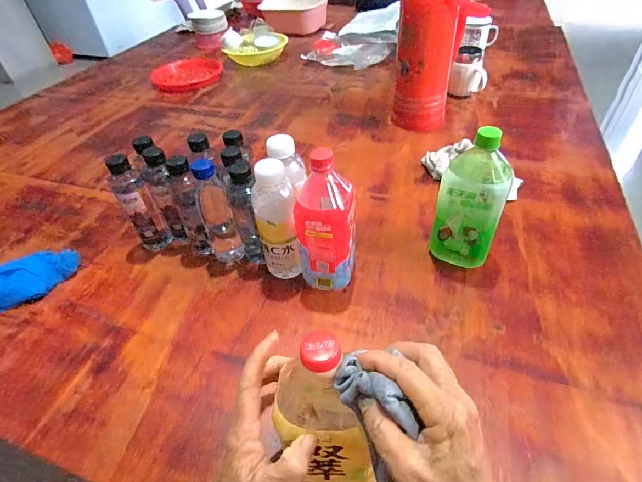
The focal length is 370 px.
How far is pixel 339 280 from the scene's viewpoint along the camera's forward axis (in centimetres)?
55.0

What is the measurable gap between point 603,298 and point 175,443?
23.82 inches

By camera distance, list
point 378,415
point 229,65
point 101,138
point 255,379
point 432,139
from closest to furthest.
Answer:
1. point 378,415
2. point 255,379
3. point 432,139
4. point 101,138
5. point 229,65

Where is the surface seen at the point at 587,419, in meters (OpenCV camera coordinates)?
(0.302, 0.202, 0.414)

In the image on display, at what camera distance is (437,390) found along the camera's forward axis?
235mm

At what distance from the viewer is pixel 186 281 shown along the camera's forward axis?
603mm

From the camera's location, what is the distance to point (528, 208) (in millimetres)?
678

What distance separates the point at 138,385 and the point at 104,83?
127.7cm

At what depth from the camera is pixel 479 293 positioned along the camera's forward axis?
55.1cm

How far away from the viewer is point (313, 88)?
1.138 meters

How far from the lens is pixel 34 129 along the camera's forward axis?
1113mm

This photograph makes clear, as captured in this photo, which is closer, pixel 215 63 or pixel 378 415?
pixel 378 415

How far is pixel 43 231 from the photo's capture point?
29.99 inches

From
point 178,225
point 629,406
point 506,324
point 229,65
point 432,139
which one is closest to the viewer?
point 629,406

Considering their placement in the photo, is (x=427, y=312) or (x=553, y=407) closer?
(x=553, y=407)

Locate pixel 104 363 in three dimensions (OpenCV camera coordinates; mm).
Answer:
(-301, 170, 508)

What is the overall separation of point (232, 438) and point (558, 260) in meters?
0.556

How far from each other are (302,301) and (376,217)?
0.228m

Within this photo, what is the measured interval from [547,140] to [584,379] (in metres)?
0.590

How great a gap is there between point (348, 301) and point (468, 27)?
110.7 cm

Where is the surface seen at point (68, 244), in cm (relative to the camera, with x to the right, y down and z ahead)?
(-48.8, 0.6, 70.6)

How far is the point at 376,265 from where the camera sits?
1.984 ft

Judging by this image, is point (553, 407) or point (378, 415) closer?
point (378, 415)
